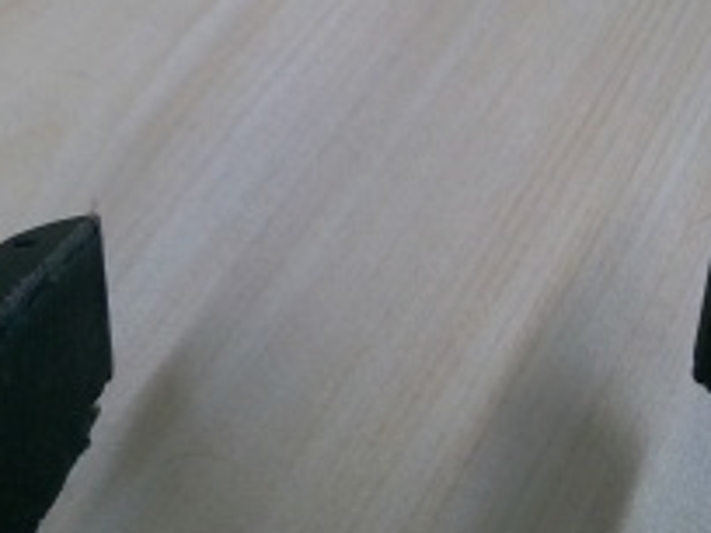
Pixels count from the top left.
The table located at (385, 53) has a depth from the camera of 0.141 m.
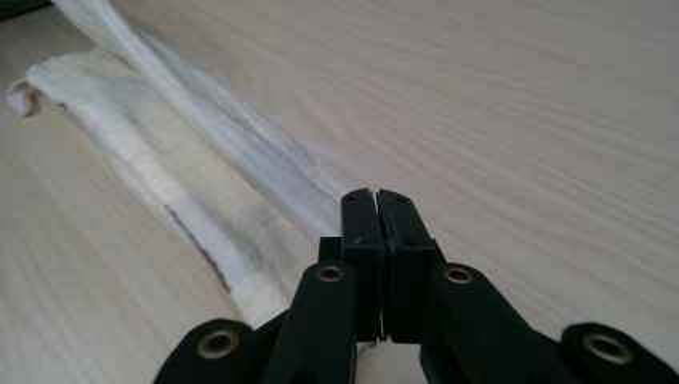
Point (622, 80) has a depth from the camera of 0.243 m.
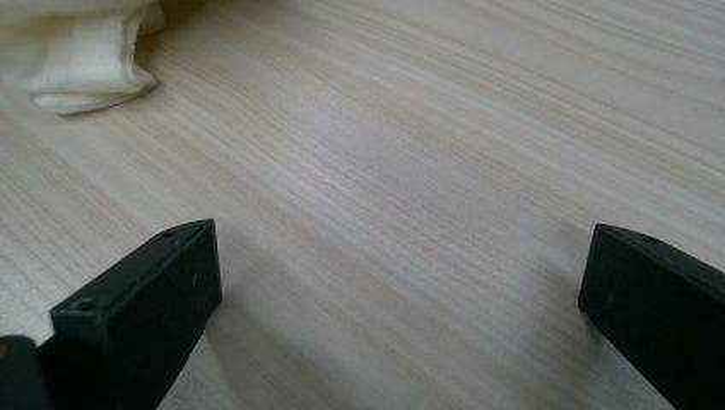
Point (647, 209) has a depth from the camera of 0.110 m.
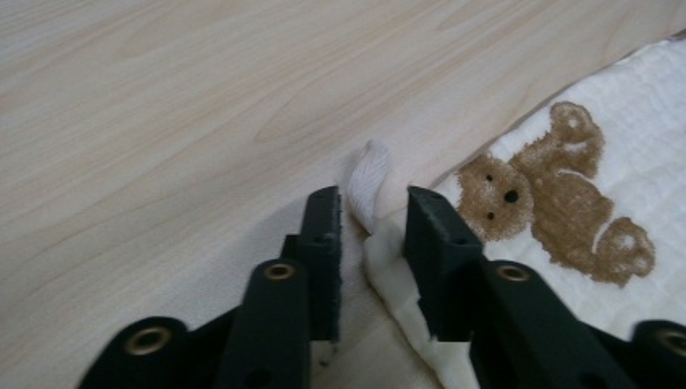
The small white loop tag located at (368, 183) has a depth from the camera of 0.121 m.
